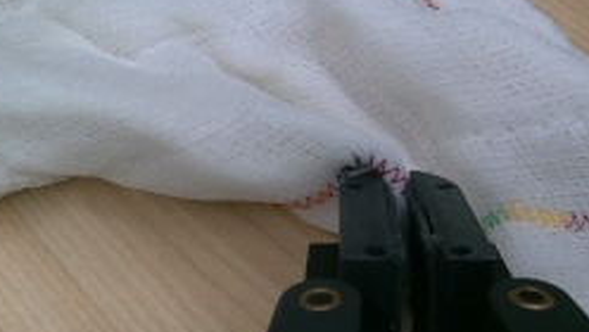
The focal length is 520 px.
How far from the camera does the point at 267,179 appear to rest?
0.10 metres

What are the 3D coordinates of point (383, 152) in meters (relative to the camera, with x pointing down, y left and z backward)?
(-0.003, -0.018, -0.101)

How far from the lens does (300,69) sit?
12.1 cm

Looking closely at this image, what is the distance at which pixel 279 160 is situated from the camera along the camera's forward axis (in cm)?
9.7

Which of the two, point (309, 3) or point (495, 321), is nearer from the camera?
point (495, 321)

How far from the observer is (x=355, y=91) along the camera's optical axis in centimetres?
11.9

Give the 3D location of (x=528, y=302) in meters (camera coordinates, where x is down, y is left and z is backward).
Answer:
(0.018, -0.031, -0.066)

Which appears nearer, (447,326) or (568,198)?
(447,326)

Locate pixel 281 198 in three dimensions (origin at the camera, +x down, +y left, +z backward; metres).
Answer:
(0.006, 0.002, -0.101)

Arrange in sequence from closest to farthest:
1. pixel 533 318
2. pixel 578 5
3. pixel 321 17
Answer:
1. pixel 533 318
2. pixel 321 17
3. pixel 578 5

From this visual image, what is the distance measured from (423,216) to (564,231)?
0.04 meters

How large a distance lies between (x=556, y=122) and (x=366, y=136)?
4.2cm

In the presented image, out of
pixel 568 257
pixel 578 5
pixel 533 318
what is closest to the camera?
pixel 533 318

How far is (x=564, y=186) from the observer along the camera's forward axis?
104 millimetres

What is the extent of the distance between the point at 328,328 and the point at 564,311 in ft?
0.10

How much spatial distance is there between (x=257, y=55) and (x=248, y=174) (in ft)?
0.12

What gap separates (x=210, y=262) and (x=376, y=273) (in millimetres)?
57

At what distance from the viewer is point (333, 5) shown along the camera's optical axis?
11.9 centimetres

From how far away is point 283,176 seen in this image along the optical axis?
3.84 inches

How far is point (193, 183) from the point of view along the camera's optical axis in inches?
4.24

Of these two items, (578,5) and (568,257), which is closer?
(568,257)

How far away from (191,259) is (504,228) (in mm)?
70

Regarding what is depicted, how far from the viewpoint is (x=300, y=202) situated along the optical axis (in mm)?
103
